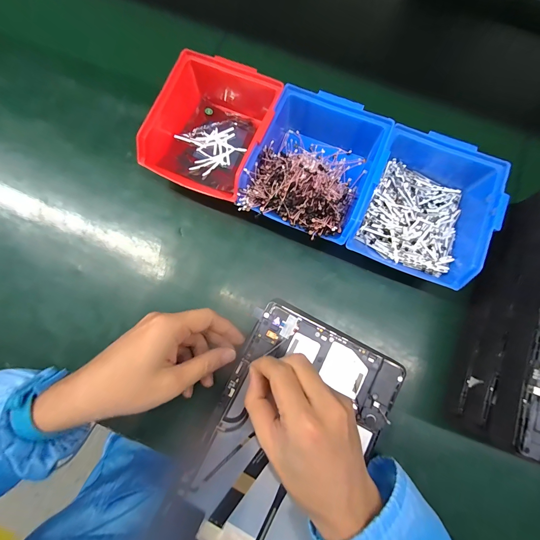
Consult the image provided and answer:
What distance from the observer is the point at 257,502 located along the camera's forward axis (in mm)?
264

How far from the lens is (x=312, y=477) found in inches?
8.16

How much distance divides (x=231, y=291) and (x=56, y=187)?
0.818ft

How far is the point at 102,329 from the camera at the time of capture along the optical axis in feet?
1.051

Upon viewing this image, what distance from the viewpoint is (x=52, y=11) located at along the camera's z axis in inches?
16.26

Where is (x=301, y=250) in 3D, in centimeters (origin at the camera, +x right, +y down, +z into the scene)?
(3.7, -2.3, 33.6)

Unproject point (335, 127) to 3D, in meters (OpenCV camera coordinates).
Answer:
(0.075, -0.164, 0.332)

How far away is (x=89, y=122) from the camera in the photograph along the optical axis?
372 mm

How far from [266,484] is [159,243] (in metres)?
0.270

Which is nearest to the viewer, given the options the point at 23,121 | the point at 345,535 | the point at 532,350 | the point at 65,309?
the point at 345,535

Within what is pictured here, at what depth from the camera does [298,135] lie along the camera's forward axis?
35.9cm

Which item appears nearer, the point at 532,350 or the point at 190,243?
the point at 532,350

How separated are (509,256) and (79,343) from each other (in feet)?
1.522

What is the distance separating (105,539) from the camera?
264mm

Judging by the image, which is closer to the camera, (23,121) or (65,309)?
(65,309)

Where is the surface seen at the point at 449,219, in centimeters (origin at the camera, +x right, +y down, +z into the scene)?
(20.4, -5.7, 32.7)

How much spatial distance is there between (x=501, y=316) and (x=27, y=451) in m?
0.426

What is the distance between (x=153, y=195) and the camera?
0.345 meters

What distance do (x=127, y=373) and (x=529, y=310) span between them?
345 millimetres

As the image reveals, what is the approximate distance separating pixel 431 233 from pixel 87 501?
1.637ft

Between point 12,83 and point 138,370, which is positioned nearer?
point 138,370

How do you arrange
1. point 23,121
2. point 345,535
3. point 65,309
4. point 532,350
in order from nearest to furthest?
point 345,535 → point 532,350 → point 65,309 → point 23,121

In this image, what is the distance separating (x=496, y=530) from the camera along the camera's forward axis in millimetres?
286
